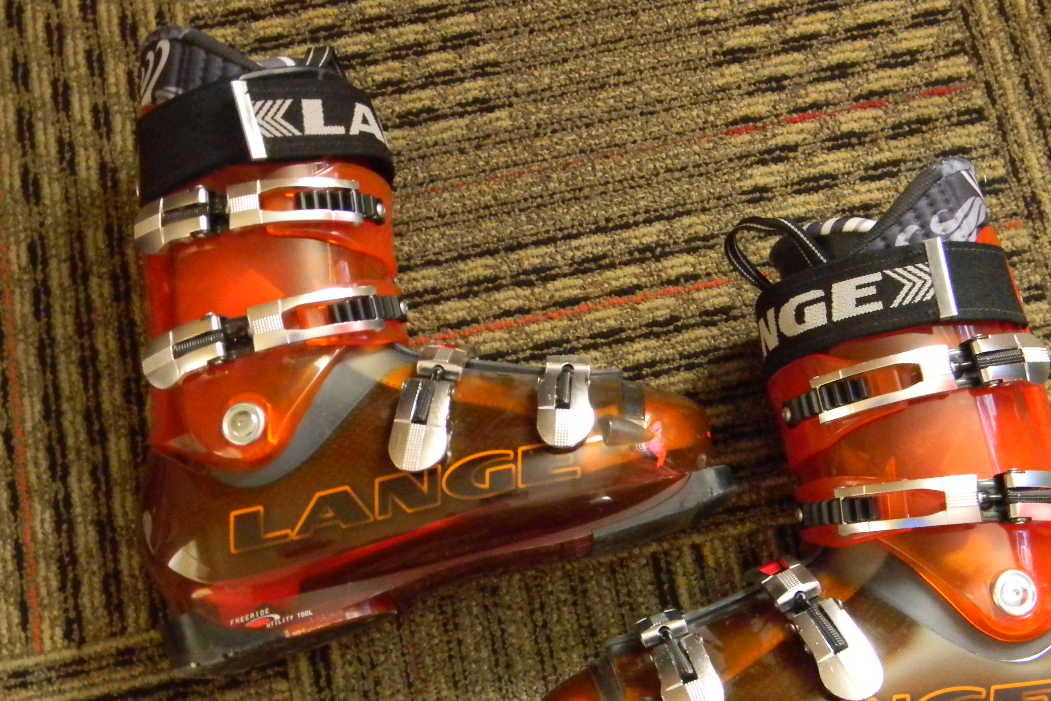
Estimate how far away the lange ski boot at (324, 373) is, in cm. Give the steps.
Edges: (190, 29), (190, 675)
Actual size: about 37.1 cm
Apparent size = 675 - 29 = 646 px
Focal length: about 1390 px
Distance from the camera = focal length * actual size / apparent size = 1390 * 37.1 / 646 = 79.8 cm
